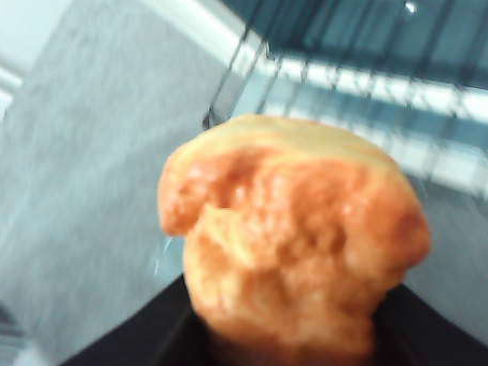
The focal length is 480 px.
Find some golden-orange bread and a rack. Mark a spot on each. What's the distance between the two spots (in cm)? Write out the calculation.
Golden-orange bread: pixel (301, 221), depth ~ 7.9 cm
Rack: pixel (457, 40), depth ~ 30.3 cm
Gap across the image ~ 13.1 cm
Depth gap = 30.3 - 7.9 = 22.4 cm
Straight-line distance = sqrt(gap across the image**2 + depth gap**2) = sqrt(13.1**2 + 22.4**2) = 25.9 cm
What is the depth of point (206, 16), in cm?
31.9
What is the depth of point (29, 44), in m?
1.315
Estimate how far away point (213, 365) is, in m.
0.092
